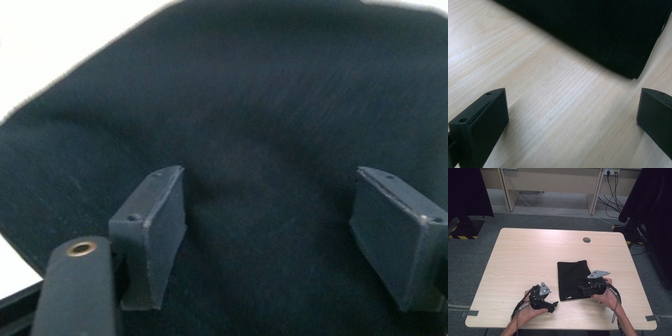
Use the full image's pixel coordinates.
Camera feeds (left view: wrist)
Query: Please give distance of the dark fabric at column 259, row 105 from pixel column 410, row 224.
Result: 9.1 centimeters
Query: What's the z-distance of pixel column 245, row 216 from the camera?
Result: 11.5 centimeters
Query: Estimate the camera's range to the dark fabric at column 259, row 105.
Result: 14.4 centimeters
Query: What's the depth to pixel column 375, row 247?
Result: 8.4 centimeters
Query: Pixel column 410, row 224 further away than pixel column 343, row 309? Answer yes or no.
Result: No
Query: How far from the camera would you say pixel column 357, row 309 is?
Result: 9.3 centimeters
